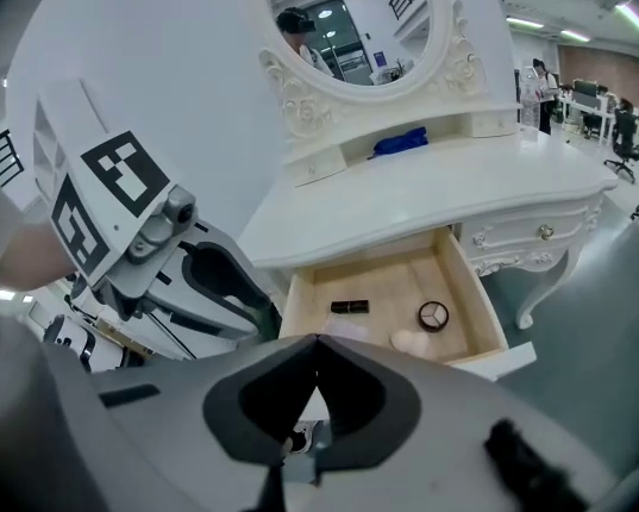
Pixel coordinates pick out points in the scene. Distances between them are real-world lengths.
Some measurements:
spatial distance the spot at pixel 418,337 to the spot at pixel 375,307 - 4.1 in.
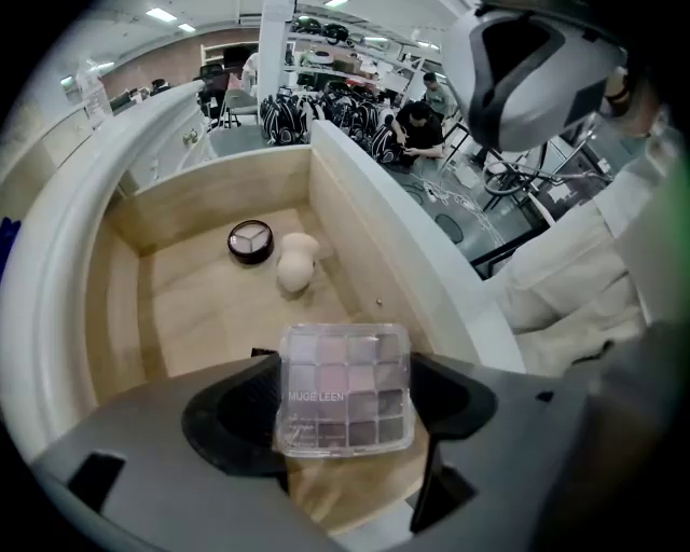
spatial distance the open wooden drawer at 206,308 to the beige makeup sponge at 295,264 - 4.2 in.
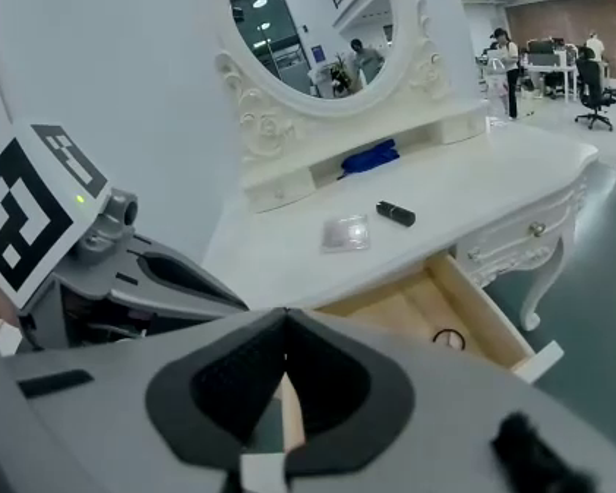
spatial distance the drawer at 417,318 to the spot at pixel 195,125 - 28.1 in.
